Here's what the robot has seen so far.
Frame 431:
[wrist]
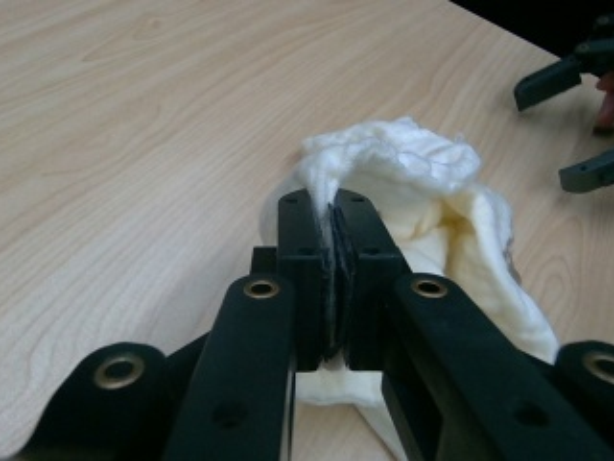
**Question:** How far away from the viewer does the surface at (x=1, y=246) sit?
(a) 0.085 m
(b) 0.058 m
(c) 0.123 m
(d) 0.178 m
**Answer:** (d) 0.178 m

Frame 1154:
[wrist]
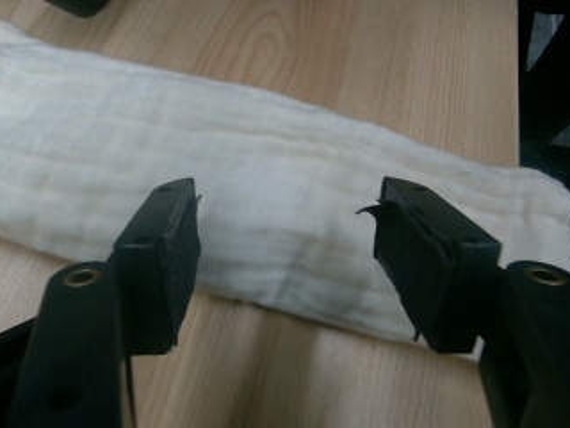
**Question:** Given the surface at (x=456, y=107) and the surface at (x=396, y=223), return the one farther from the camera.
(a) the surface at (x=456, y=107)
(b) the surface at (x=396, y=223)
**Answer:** (a) the surface at (x=456, y=107)

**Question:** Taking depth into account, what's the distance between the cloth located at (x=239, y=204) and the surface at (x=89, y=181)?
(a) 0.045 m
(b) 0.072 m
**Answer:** (a) 0.045 m

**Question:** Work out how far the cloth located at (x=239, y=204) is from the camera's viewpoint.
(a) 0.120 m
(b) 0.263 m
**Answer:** (a) 0.120 m

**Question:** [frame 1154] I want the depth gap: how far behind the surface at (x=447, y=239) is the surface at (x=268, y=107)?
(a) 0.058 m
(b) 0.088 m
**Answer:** (a) 0.058 m

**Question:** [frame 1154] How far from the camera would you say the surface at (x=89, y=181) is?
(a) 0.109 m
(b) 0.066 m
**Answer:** (a) 0.109 m

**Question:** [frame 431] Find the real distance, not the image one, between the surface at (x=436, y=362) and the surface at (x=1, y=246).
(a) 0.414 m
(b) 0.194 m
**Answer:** (b) 0.194 m

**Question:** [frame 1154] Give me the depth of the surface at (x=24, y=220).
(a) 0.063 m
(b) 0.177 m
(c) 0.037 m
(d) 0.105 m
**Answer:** (d) 0.105 m

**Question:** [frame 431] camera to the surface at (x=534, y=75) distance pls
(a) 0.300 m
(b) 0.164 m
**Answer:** (a) 0.300 m

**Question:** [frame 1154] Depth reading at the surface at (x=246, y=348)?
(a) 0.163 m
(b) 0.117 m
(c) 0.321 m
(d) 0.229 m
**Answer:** (b) 0.117 m

